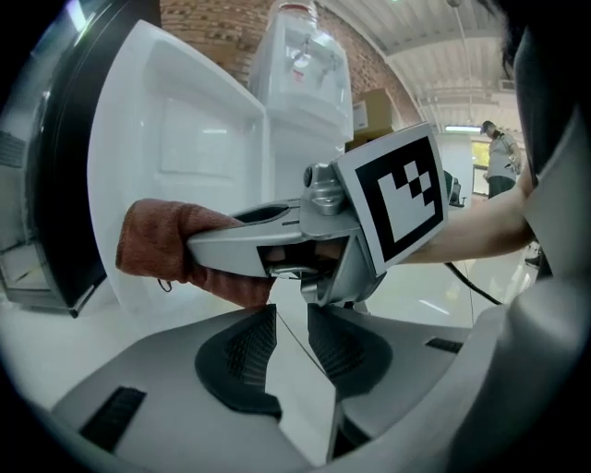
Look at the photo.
Operator: Estimate the depth separation of the point at (235, 278) relative to the point at (361, 203).
Robot: 4.9 cm
Operator: Find the distance between the point at (271, 118) and the camera.
Robot: 27.2 cm
Operator: What is the depth value of the point at (338, 267)?
Robot: 8.8 cm
